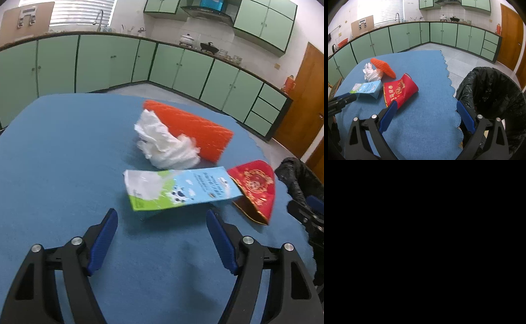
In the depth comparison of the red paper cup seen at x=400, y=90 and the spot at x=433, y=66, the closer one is the red paper cup seen at x=400, y=90.
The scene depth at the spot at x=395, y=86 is 18.2 centimetres.
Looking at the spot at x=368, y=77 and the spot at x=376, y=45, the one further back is the spot at x=376, y=45.
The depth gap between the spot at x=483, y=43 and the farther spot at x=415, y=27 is 37.2 centimetres.
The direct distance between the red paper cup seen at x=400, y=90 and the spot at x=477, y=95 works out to 26.5 centimetres.
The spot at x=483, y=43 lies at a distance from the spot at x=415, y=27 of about 174.2 centimetres.
